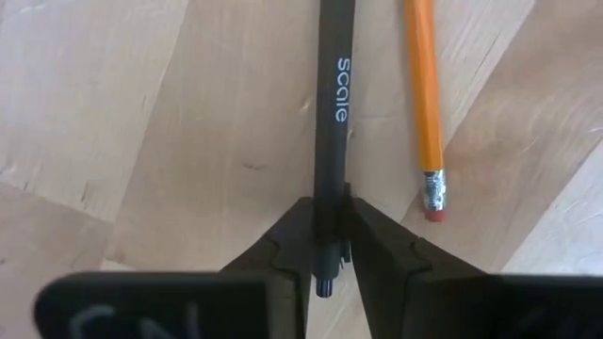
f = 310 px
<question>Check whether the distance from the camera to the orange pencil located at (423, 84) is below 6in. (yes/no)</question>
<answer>yes</answer>
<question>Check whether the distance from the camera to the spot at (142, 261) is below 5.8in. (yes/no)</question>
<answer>yes</answer>
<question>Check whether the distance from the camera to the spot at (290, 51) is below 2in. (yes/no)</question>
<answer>no</answer>
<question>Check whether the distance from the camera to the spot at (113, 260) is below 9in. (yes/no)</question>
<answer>yes</answer>
